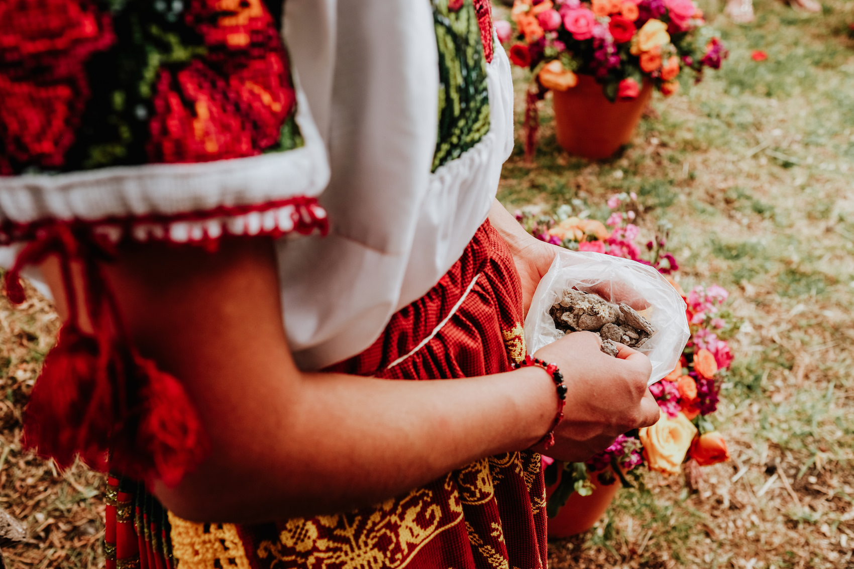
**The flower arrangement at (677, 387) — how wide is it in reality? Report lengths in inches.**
13

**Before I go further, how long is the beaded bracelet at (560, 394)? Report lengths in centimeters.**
6

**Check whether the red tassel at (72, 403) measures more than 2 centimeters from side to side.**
Yes.

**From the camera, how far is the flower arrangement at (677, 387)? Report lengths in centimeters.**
106

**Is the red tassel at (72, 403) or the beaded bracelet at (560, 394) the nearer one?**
red tassel

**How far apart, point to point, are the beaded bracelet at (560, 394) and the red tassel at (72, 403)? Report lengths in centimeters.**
32

